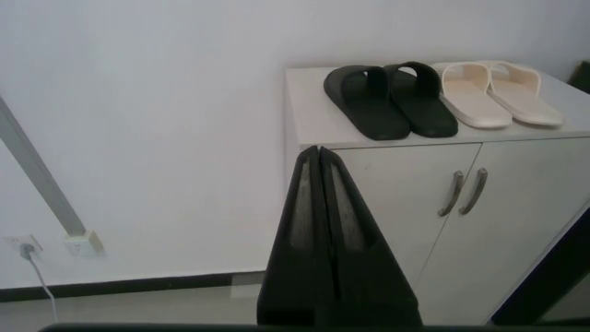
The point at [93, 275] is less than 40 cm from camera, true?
no
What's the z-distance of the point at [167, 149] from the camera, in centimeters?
about 62.3 cm
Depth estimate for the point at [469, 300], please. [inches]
about 26.0 in
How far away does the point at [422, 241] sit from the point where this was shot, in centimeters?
about 48.6 cm
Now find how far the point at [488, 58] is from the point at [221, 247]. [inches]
about 30.3 in
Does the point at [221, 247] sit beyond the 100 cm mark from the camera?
no
